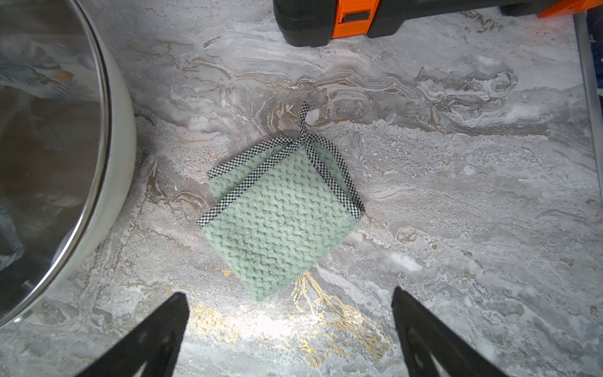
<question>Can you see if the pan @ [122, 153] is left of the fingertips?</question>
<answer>yes</answer>
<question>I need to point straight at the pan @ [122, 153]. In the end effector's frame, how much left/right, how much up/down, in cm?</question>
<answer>15.2 cm to the left, 2.7 cm up</answer>
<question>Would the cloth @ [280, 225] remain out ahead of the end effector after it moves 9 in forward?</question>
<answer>no</answer>
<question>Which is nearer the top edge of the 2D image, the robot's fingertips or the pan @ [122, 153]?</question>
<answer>the pan @ [122, 153]</answer>
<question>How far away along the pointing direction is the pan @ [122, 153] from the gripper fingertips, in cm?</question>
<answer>11.5 cm</answer>
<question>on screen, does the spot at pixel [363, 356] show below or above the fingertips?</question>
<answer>below</answer>
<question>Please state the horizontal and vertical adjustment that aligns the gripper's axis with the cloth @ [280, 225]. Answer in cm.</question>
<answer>1.4 cm to the left, 4.4 cm down</answer>
